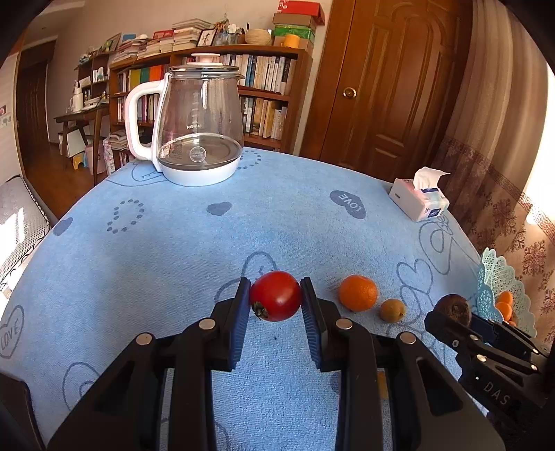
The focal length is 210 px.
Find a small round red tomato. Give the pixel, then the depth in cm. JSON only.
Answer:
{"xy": [276, 296], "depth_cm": 10.4}

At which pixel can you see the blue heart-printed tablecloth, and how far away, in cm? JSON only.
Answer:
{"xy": [173, 243], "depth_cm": 21.6}

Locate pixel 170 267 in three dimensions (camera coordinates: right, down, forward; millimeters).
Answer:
(-105, 39, 193)

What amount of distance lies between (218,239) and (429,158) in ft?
4.248

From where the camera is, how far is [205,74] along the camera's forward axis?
221 mm

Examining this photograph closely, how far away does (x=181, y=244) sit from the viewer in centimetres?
21.8

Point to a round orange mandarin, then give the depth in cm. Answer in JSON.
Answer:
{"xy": [358, 292], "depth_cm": 17.9}

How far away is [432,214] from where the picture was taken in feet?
1.165

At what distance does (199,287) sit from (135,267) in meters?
0.074

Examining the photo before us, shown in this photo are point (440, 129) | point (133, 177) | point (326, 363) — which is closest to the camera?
point (326, 363)

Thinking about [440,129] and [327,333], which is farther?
[440,129]

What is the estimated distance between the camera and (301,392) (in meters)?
0.130

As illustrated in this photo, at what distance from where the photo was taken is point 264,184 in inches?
13.49

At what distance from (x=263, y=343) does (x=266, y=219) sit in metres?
0.158

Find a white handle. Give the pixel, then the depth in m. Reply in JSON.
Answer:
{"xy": [132, 119], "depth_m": 0.240}

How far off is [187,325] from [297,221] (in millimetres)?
186

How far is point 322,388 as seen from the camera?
0.134m

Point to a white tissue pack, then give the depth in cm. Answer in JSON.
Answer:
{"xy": [418, 200], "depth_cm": 33.2}

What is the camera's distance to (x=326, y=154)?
4.030 ft

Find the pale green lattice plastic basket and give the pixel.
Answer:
(500, 278)

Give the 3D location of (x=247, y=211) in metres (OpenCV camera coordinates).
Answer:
(-0.037, -0.023, 0.280)

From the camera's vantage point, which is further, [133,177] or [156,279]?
[133,177]

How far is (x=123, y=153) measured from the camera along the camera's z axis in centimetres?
144.0
